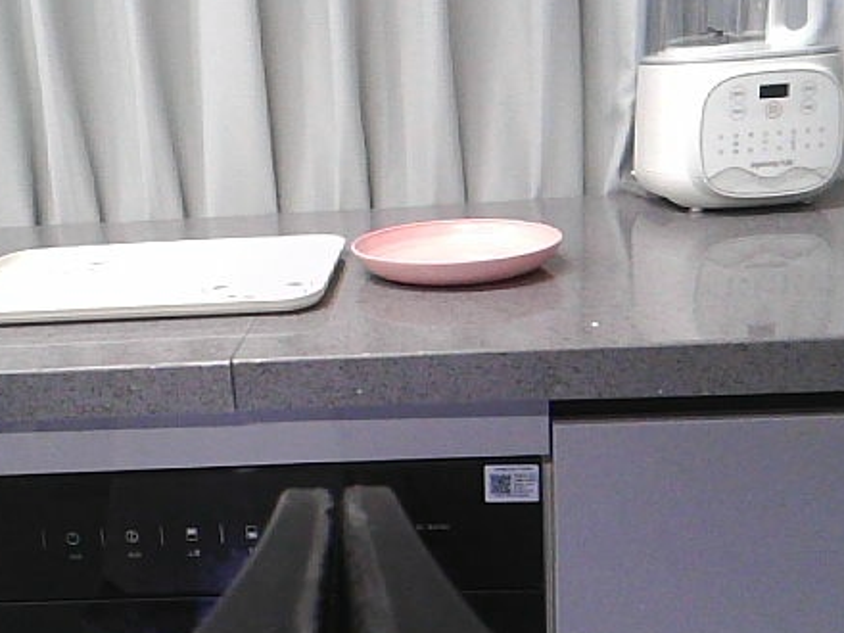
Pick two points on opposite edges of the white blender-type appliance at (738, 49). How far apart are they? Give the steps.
Actual size ≈ 22.4 cm
Edges: (643, 49), (839, 49)
Size in pixels = 839 - 643 = 196 px
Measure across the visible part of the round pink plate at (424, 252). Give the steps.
Actual size ≈ 19.6 cm
Edges: (353, 252), (553, 252)
Size in pixels = 553 - 353 = 200 px
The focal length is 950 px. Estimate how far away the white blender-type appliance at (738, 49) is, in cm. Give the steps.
Depth = focal length · actual size / size in pixels = 950 · 22.4 / 196 = 108.6 cm
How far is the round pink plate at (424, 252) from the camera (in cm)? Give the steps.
Depth = focal length · actual size / size in pixels = 950 · 19.6 / 200 = 93.1 cm
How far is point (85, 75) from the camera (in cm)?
129.8
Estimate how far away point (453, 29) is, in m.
1.227
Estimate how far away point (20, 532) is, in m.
0.757
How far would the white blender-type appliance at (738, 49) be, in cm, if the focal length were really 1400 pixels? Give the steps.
Depth = focal length · actual size / size in pixels = 1400 · 22.4 / 196 = 160.0 cm
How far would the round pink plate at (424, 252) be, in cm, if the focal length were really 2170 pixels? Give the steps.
Depth = focal length · actual size / size in pixels = 2170 · 19.6 / 200 = 212.7 cm
